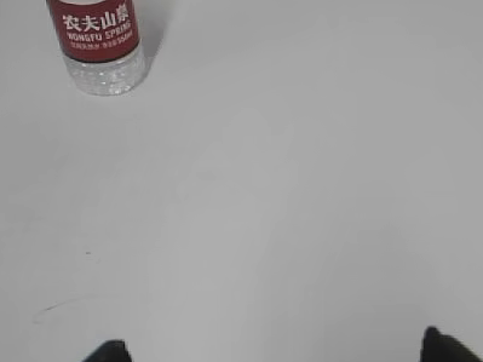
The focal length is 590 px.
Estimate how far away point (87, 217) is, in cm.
42.1
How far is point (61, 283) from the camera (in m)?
0.389
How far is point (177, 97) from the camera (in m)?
0.499
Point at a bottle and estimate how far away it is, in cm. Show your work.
Pixel: (92, 11)
Edge pixels: (59, 42), (137, 24)
Apparent size = √((137 − 59)² + (42 − 24)²) = 80 px
Real size ≈ 6.1 cm
Distance = focal length × real size ÷ apparent size = 590 × 6.1 ÷ 80 = 45.0 cm
